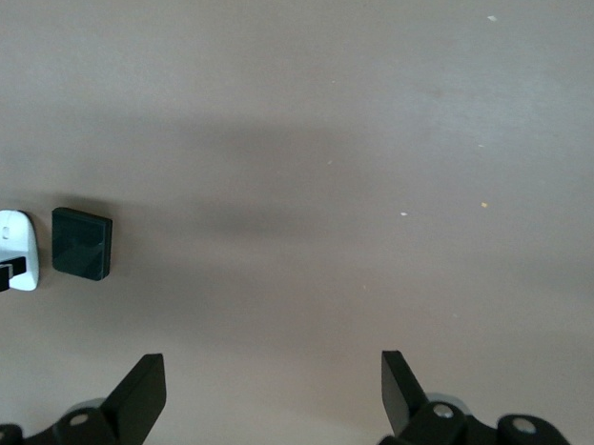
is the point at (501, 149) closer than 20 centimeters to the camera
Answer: nope
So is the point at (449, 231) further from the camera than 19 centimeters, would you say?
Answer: yep
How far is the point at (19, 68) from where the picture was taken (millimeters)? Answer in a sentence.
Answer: In camera coordinates, the point at (19, 68) has a depth of 432 millimeters.
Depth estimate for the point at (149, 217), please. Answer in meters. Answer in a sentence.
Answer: From where the picture was taken, the point at (149, 217) is about 0.457 meters away.
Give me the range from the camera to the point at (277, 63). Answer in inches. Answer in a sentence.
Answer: From the lens, the point at (277, 63) is about 15.0 inches away.
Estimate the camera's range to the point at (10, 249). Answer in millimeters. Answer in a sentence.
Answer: The camera is separated from the point at (10, 249) by 481 millimeters.
